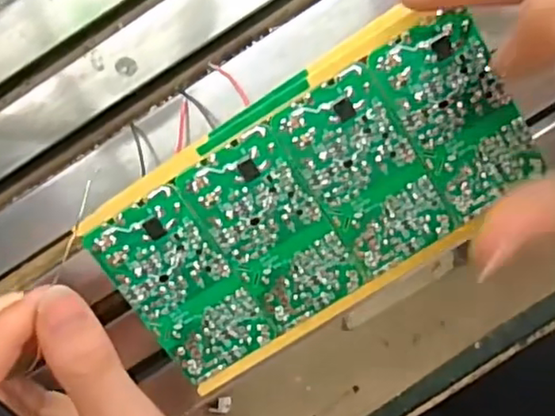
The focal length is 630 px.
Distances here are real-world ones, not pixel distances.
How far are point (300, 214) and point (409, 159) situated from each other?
0.04m

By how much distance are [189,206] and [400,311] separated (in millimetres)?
143

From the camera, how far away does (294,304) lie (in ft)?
0.81

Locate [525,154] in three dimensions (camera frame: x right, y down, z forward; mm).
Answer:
(94, -20, 237)

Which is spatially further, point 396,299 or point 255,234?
point 396,299

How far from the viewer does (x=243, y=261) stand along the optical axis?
24.1 cm

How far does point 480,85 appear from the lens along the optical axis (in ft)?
0.75

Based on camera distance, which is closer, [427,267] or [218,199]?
[218,199]

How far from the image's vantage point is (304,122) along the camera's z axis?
22.8 cm

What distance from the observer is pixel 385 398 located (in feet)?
1.06

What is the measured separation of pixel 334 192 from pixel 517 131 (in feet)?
0.24

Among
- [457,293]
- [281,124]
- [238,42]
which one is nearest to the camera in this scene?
[281,124]

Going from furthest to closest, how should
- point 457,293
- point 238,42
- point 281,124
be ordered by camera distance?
point 457,293
point 238,42
point 281,124

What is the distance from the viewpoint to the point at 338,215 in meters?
0.24

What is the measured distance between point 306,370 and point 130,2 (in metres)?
0.20

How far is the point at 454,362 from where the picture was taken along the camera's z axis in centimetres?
32.3

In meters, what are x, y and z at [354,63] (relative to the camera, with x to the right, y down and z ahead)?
(0.028, -0.052, 0.224)

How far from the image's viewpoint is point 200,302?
9.61 inches

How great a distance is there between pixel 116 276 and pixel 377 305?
0.474 feet

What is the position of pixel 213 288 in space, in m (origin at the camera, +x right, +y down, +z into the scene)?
(-0.024, 0.031, 0.243)

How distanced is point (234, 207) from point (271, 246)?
21 millimetres

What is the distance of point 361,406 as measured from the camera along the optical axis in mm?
325
